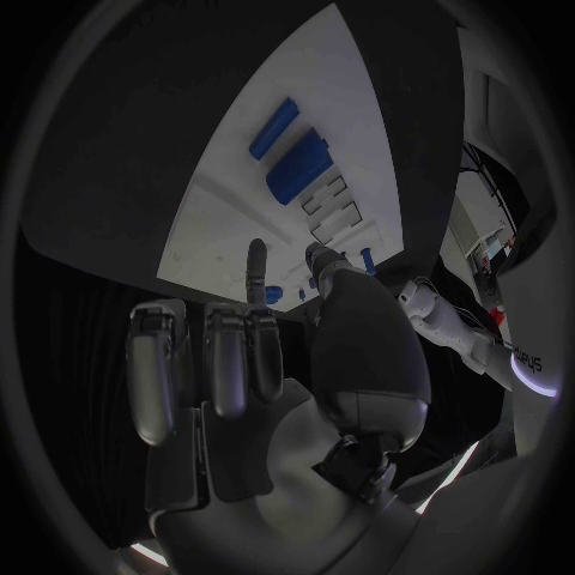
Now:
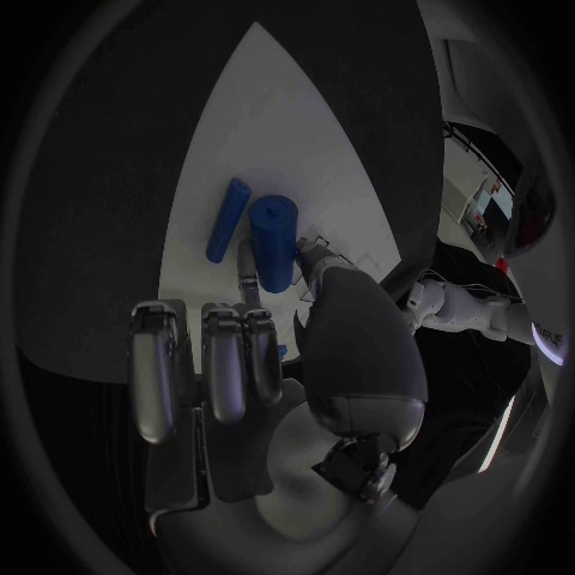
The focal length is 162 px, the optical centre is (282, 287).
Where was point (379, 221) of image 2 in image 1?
[391, 194]
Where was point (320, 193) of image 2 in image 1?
[348, 142]
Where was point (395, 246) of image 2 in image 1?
[401, 232]
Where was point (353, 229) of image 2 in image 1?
[368, 190]
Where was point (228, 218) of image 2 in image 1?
[277, 122]
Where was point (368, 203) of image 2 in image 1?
[385, 171]
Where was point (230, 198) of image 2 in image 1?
[284, 107]
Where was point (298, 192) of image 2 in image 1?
[332, 132]
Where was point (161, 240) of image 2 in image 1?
[212, 123]
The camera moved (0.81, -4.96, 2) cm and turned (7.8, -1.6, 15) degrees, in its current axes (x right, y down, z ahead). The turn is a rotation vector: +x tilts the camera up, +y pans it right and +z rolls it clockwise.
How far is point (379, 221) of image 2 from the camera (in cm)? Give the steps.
In image 1: (391, 194)
Lens distortion: too large to triangulate
Depth ≈ 17.6 cm
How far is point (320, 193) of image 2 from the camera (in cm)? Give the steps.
In image 1: (348, 142)
Lens distortion: too large to triangulate
Depth ≈ 12.4 cm
